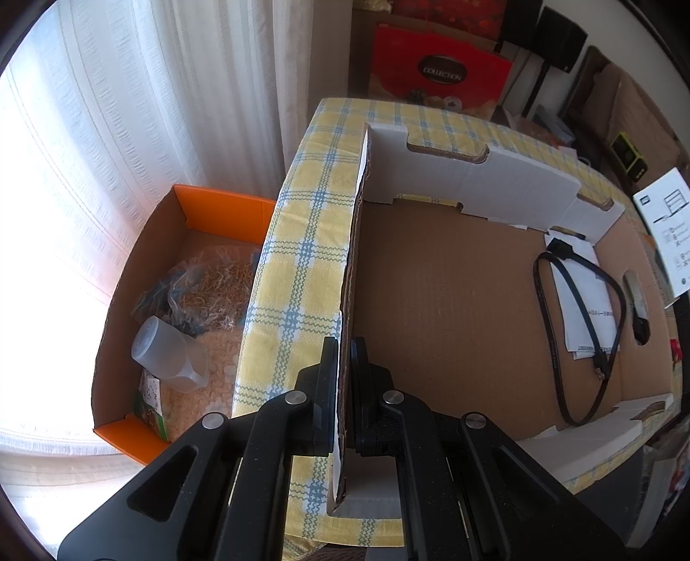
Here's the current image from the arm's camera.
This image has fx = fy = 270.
Q: Is the spot at x=332, y=223 or the spot at x=205, y=282 the nearer one?
A: The spot at x=332, y=223
Q: The spot at x=346, y=132 further away than the spot at x=531, y=119? (yes/no)
A: No
Q: what is distance of the spot at x=372, y=156 to the camera
No need to be exact.
A: Around 0.15m
